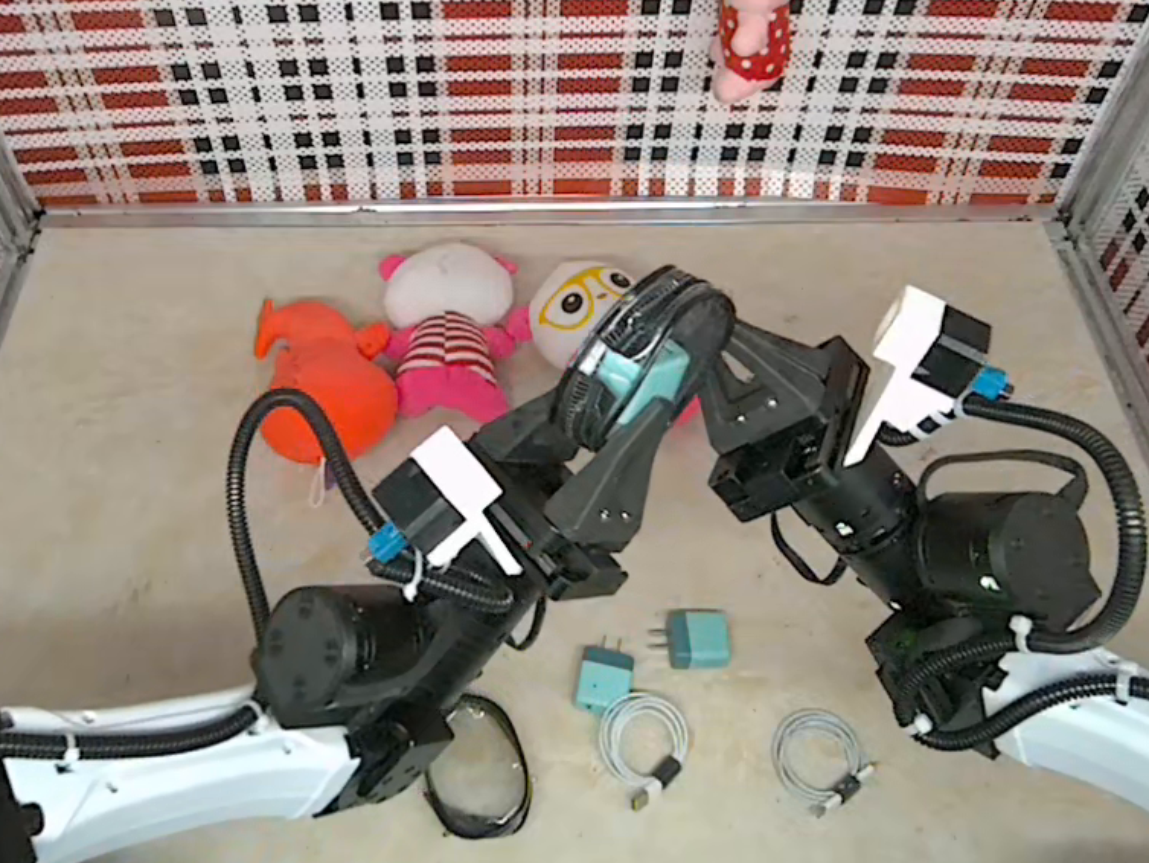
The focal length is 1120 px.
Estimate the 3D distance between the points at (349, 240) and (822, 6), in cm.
55.0
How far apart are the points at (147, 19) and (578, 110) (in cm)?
44.9
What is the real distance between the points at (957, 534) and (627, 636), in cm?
42.1
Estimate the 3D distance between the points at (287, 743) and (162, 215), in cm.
86.2
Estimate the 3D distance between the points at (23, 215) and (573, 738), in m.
0.829
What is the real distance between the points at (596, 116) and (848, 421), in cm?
69.8
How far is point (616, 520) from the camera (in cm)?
56.3
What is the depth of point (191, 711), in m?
0.528
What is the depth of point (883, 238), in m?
1.232
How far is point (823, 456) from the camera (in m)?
0.549
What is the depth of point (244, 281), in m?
1.196
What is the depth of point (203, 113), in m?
1.184
